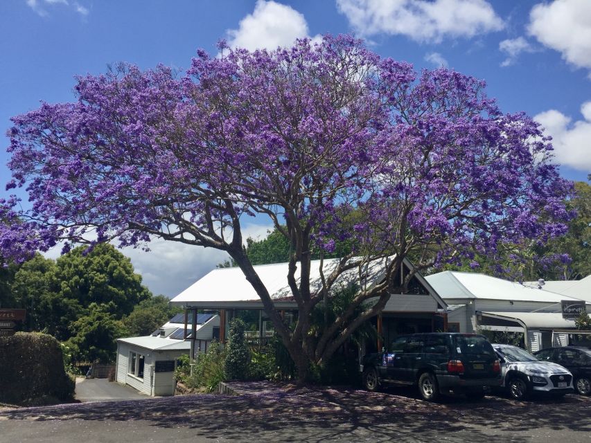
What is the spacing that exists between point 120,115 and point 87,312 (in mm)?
31751

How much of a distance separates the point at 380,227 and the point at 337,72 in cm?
493

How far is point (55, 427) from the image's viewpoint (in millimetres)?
11578

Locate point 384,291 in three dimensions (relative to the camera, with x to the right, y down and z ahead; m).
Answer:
(2.87, 2.23, 17.41)

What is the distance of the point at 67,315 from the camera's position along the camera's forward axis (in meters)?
43.1

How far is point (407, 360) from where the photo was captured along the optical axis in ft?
52.0

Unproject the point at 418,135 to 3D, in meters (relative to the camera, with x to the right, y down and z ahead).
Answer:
(3.44, -2.42, 15.23)

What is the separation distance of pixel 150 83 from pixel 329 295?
942 centimetres

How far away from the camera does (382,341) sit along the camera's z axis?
1983 centimetres

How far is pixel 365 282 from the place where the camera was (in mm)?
19109

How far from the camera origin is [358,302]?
59.1ft

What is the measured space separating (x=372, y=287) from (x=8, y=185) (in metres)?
12.4

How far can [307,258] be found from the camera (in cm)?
1798

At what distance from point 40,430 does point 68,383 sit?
28.4 feet

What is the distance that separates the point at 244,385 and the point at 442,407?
684cm

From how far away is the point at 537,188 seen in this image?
51.3ft

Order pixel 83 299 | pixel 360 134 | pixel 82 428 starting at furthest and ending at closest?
pixel 83 299
pixel 360 134
pixel 82 428

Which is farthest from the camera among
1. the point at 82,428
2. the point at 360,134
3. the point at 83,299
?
the point at 83,299

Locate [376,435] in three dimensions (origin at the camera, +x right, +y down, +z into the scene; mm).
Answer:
(1648, 4346, 11031)

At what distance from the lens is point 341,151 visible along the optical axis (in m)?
15.2

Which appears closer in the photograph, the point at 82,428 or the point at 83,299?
the point at 82,428

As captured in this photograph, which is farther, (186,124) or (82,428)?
(186,124)
